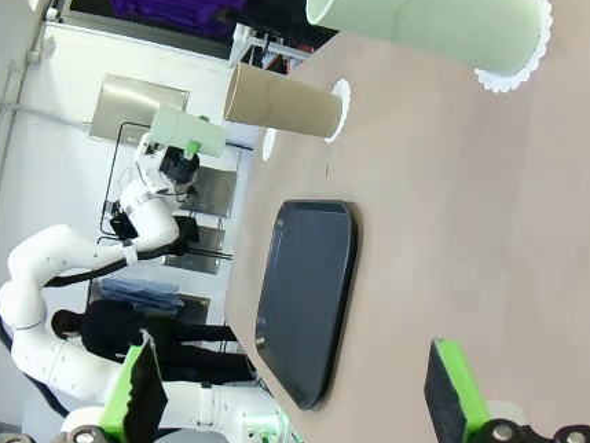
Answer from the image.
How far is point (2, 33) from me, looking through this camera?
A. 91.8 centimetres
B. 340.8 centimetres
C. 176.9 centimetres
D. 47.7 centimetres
B
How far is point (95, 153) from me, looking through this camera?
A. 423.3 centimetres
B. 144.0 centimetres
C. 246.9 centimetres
A
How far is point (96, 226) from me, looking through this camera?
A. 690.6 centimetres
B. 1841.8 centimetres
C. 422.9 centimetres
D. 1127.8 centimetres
C
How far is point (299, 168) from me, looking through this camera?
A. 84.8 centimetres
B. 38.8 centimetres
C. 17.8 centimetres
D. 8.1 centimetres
A
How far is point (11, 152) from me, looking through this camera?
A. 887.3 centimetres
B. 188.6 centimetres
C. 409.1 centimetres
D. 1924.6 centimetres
C
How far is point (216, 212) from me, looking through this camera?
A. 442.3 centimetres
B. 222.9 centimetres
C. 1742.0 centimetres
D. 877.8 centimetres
A
